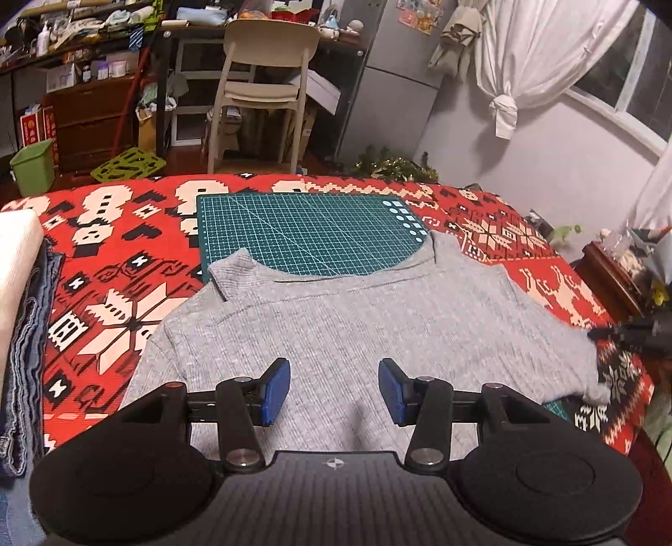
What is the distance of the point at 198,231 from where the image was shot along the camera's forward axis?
29.8 centimetres

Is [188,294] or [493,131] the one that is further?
[493,131]

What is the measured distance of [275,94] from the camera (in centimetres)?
106.4

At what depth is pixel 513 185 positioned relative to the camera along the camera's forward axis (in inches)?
51.22

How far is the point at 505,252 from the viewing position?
0.446 m

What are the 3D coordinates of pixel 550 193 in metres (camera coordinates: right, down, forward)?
(0.969, -0.448, 1.124)

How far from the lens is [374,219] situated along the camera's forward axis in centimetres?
40.2

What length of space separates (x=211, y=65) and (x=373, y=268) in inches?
66.58

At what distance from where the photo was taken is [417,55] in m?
1.252

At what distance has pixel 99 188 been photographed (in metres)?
0.312

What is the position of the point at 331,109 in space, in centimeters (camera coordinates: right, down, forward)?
(-2.8, -96.3, 145.5)

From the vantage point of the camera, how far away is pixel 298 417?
0.187m

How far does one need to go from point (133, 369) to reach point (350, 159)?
1.654 meters

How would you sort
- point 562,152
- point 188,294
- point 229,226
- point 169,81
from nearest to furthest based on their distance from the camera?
1. point 188,294
2. point 229,226
3. point 562,152
4. point 169,81

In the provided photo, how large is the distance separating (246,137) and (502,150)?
1.319 m

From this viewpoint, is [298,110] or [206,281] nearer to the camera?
[206,281]

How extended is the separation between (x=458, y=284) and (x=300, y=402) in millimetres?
216
